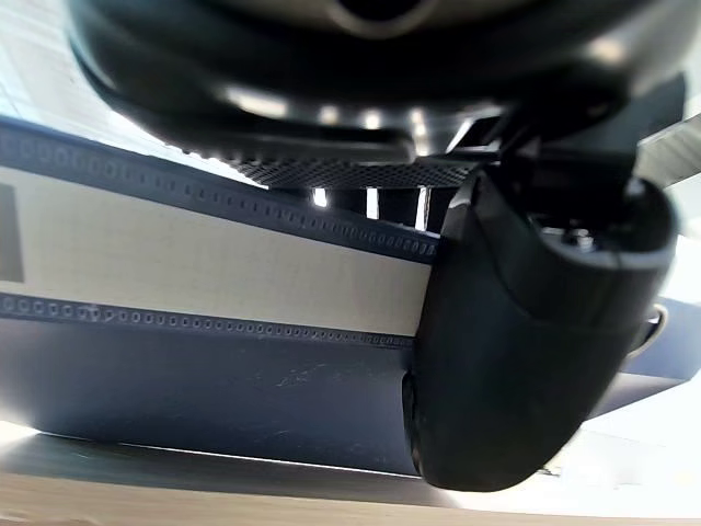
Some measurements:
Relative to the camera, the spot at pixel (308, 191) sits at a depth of 2.9 in.
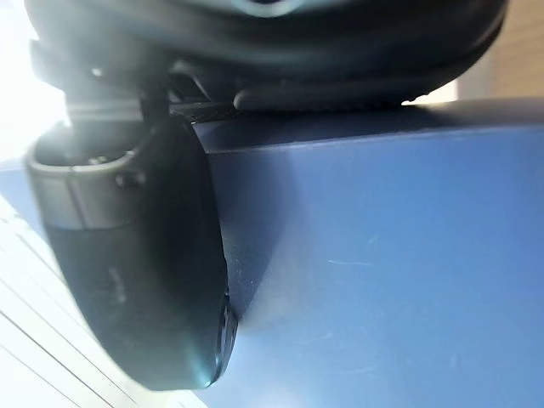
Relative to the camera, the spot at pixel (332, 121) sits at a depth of 2.6 in.
